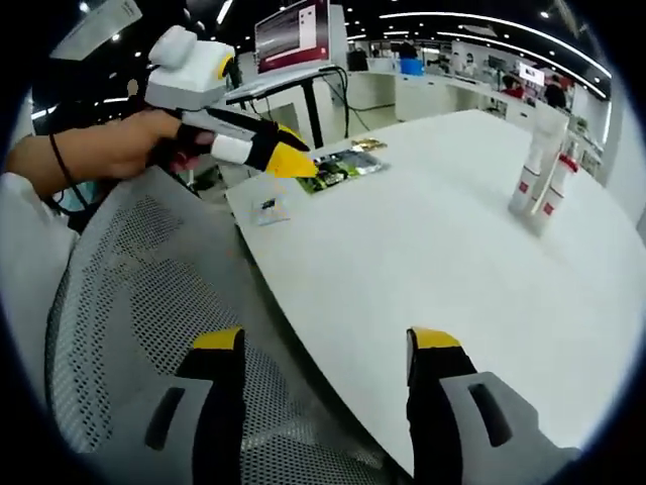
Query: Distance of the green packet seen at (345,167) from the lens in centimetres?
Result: 38.0 centimeters
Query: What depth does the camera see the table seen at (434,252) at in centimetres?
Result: 23.2 centimeters
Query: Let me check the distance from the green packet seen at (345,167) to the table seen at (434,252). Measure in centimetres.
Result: 22.9 centimeters
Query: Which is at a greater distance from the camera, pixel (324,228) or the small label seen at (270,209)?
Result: The small label seen at (270,209)
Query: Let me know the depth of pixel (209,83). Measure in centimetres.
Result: 12.3 centimeters
